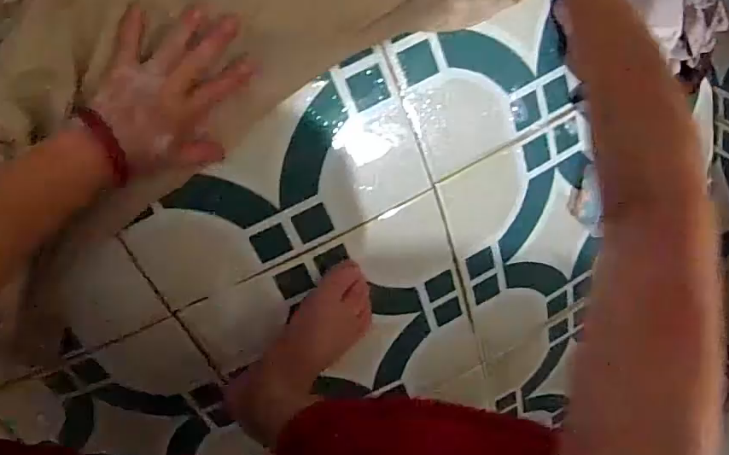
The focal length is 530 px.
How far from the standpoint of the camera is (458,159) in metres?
0.528

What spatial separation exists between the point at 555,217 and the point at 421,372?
10.19 inches

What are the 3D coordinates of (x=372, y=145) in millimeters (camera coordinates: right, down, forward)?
(8, -77, 492)

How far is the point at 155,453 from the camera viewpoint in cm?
57.0

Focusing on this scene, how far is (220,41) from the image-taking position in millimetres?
387

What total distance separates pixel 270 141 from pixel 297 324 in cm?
19.5

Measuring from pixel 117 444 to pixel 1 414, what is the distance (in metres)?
0.158

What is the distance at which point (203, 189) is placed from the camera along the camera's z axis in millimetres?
457

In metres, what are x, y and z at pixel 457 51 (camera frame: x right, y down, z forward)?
(0.094, -0.161, 0.473)

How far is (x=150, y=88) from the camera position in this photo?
14.35 inches

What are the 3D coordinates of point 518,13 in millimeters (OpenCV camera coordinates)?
(160, -198, 465)

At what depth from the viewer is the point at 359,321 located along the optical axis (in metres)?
0.561

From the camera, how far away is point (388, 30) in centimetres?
44.2

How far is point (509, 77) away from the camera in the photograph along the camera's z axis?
501 mm

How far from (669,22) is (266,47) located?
16.35 inches

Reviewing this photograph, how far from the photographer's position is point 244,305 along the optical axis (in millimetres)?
532
